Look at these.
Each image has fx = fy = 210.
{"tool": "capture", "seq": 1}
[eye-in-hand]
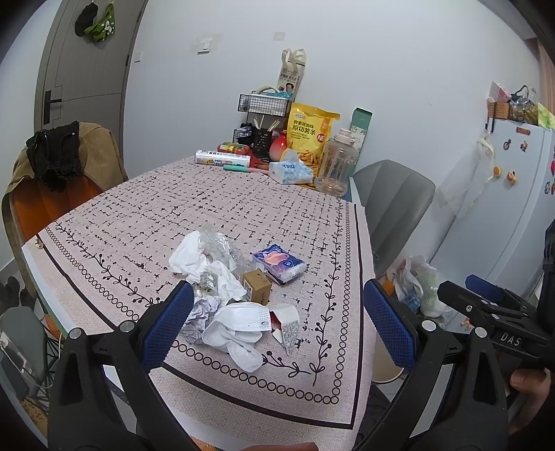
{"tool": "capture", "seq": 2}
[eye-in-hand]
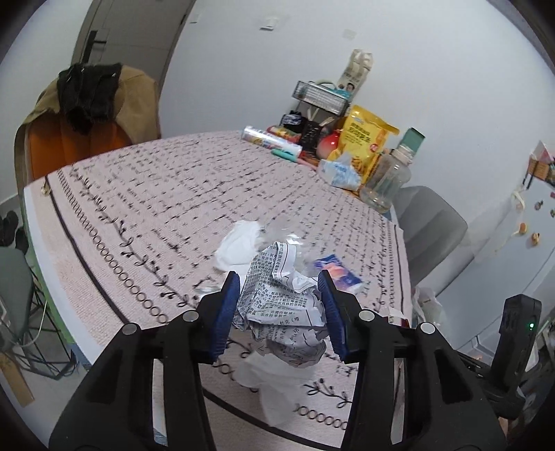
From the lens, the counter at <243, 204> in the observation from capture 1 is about 0.525 m away.
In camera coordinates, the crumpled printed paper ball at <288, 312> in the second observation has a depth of 0.096 m.
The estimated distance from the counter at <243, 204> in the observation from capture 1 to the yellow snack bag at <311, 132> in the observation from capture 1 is 0.485 m.
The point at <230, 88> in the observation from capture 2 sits 1.171 m from the camera.
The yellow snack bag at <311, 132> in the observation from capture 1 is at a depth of 0.808 m.
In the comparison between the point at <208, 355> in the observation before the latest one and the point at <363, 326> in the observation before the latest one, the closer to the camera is the point at <208, 355> in the observation before the latest one.
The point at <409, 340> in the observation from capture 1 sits 0.062 m from the camera.
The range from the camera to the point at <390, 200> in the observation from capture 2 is 0.650 m.
